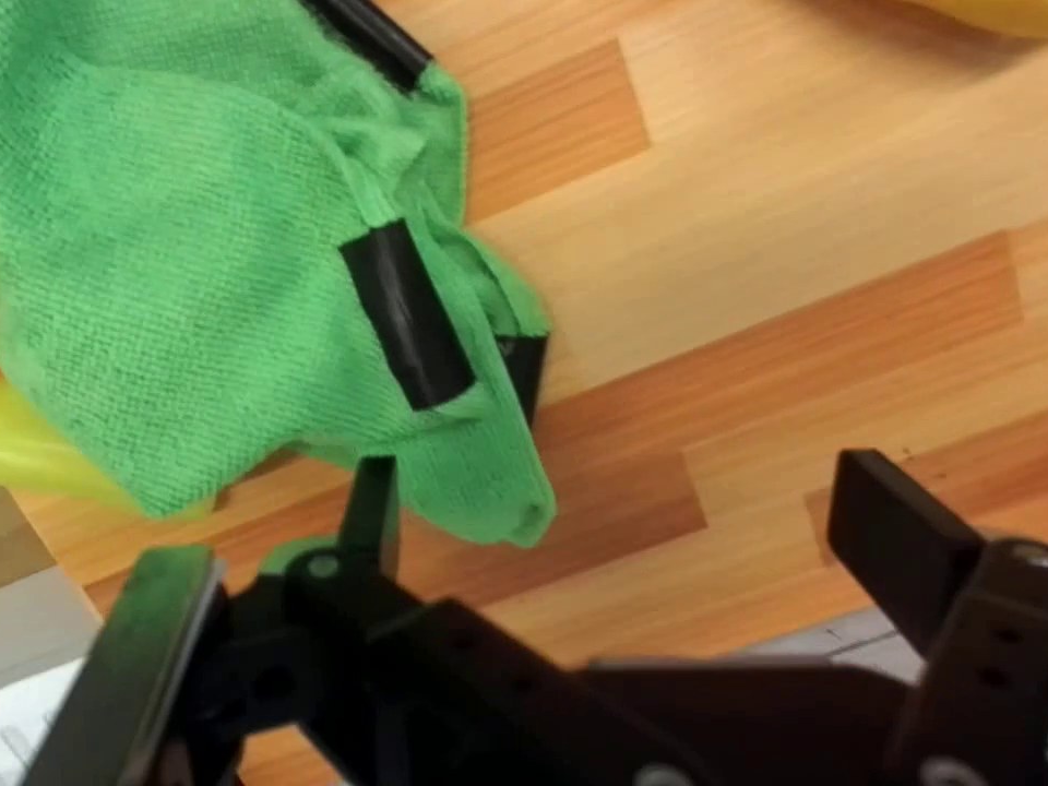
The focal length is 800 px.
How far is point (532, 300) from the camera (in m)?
0.223
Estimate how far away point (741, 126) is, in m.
0.215
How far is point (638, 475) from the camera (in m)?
0.251
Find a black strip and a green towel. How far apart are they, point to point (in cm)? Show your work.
Black strip: pixel (399, 296), depth ≈ 20.5 cm
Green towel: pixel (194, 145), depth ≈ 19.5 cm
Gap in the image plane ≈ 6.0 cm
Depth gap = 20.5 - 19.5 = 1.0 cm
Straight-line distance = √(gap in the image plane² + depth gap²) = √(6.0² + 1.0²) = 6.1 cm
